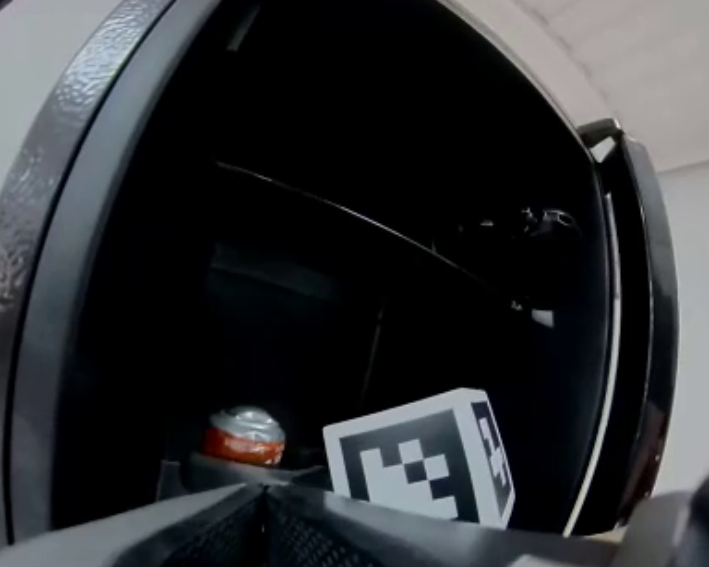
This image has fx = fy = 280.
What's the depth to the point at (261, 460)? 15.7 cm
What's the depth to the point at (264, 516)? 7.6 cm
What's the depth to the point at (418, 425)? 10.7 cm
What's the depth to the point at (218, 272)? 34.8 cm
What's the depth to the point at (281, 414)? 36.0 cm
What's the depth to the point at (231, 425)? 15.9 cm
The point at (246, 434) is how far from the camera? 16.0 cm
